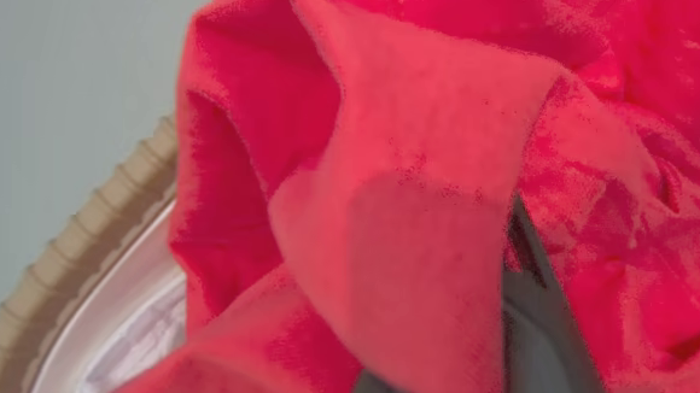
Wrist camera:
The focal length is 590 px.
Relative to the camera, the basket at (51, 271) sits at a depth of 14.9 centimetres.
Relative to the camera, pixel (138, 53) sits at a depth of 32.0 centimetres.
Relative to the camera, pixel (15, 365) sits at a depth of 14.8 centimetres.
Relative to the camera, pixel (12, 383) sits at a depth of 14.8 centimetres.
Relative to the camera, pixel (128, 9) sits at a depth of 32.5 centimetres.
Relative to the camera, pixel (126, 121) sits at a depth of 31.5 centimetres.
